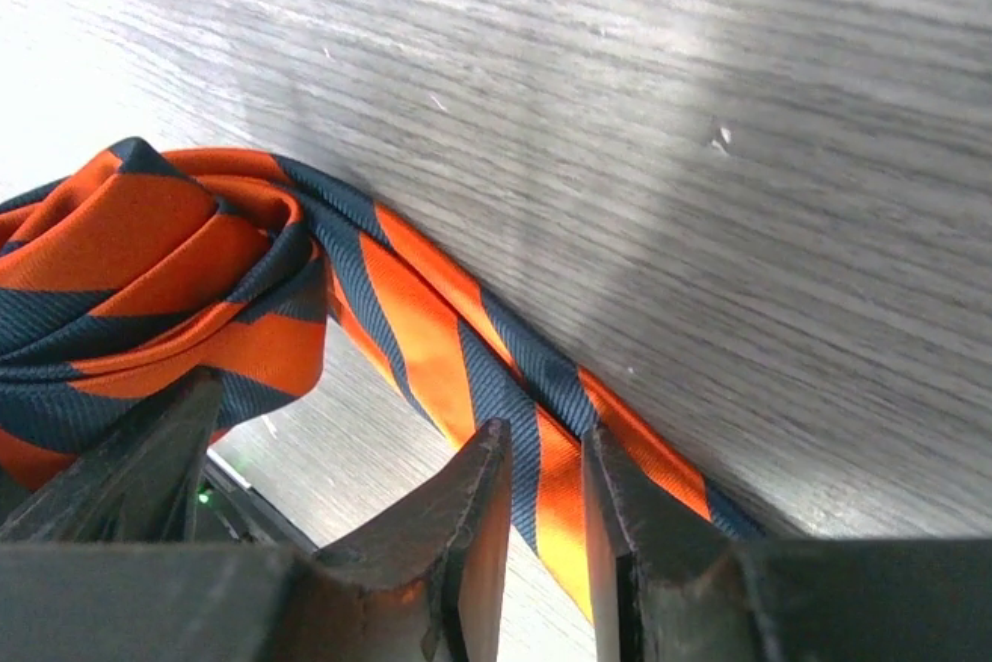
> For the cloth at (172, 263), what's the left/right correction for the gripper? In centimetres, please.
left: 7.6 centimetres
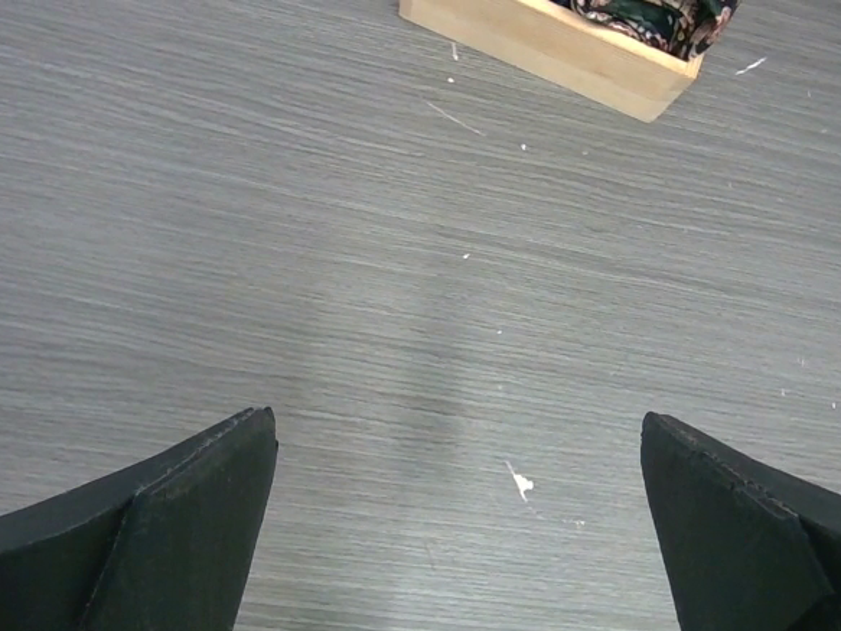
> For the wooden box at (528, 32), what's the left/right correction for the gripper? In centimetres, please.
right: 3.5 centimetres
